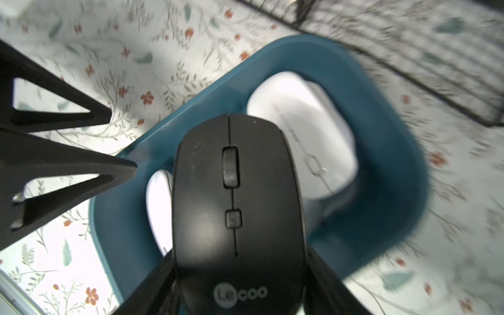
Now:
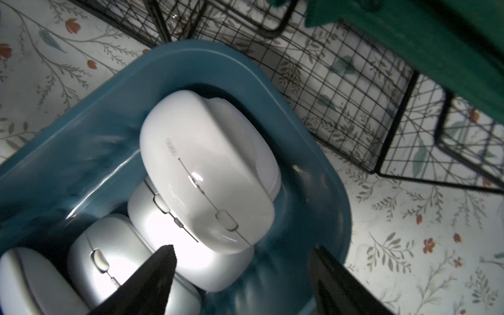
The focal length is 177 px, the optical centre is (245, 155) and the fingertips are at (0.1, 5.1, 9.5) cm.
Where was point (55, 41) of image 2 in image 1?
[218, 24]
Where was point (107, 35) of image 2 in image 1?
[249, 17]
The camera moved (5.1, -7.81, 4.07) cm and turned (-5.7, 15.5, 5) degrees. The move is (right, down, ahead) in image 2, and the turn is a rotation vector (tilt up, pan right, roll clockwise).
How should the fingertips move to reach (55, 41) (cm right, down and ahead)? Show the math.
Same point in image 1: (218, 24)
Lens distortion: small
Corrected for the turn = (218, 24) rotated by (5.7, -15.5, -5) degrees = (145, -15)
Parallax in x = 145 - 55 = 90 px
Pixels from centre = 145 - 245 = -100 px
Depth = (focal length * move right - pixels from centre * move ahead) / parallax = (177 * 5.1 - (-100) * 4.07) / 90 = (902.7 - (-407)) / 90 = 1309.7 / 90 = 14.6 cm
Right of the camera: about -15.8 cm
Down from the camera: about -8.8 cm
From the fingertips = (right, down, depth) - fingertips = (-15.8, -8.8, 14.6) - (0.1, 5.1, 9.5) = (-15.9, -13.9, 5.1) cm
Would the fingertips close on that exact spot? no
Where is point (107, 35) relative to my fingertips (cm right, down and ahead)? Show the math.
Same point in image 1: (249, 17)
Lens distortion: small
Corrected for the turn = (249, 17) rotated by (5.7, -15.5, -5) degrees = (183, -18)
Parallax in x = 183 - 107 = 76 px
Pixels from centre = 183 - 245 = -62 px
Depth = (focal length * move right - pixels from centre * move ahead) / parallax = (177 * 5.1 - (-62) * 4.07) / 76 = (902.7 - (-252.34)) / 76 = 1155.04 / 76 = 15.2 cm
Right of the camera: about -11.9 cm
Down from the camera: about -9.5 cm
From the fingertips = (right, down, depth) - fingertips = (-11.9, -9.5, 15.2) - (0.1, 5.1, 9.5) = (-12.0, -14.6, 5.7) cm
Would the fingertips close on that exact spot? no
